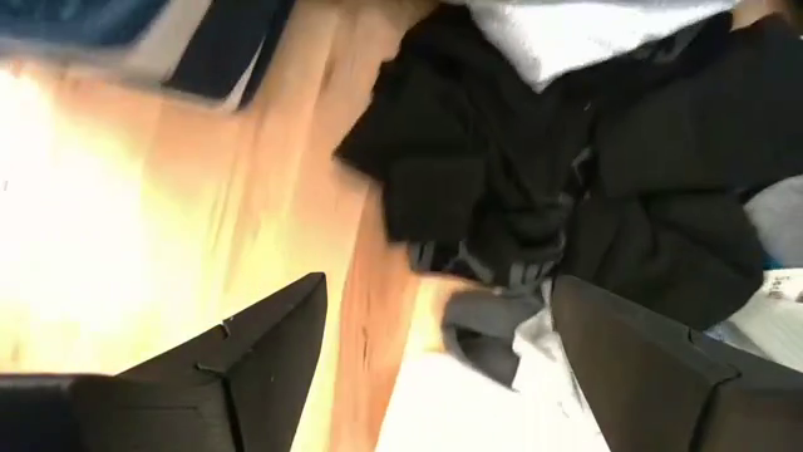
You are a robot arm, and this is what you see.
lateral delta fingertips to the white cloth at (556,37)
I need it in cm.
Probably 7.2 cm right.
Please tell me how far I should go up or down in the end effector's frame to center on the white cloth at (556,37). I need it in cm.
Shift 7.9 cm up to line up.
How far forward, along the gripper's axis, is the white cloth at (556,37) from the tips of the jaws in cm?
Approx. 14.6 cm.
